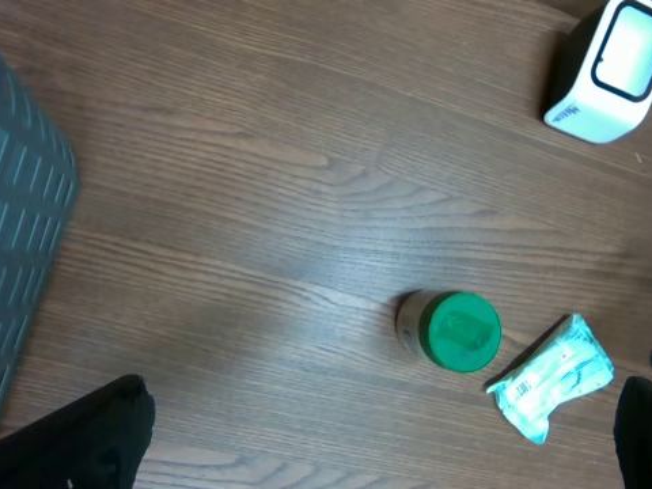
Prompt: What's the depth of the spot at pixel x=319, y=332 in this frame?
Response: 41.6 cm

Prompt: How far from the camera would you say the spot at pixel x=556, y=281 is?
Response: 45.7 cm

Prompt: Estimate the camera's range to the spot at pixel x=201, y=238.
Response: 40.8 cm

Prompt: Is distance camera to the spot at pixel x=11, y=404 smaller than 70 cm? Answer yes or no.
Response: yes

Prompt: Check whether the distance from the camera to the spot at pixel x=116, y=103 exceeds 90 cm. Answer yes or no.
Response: no

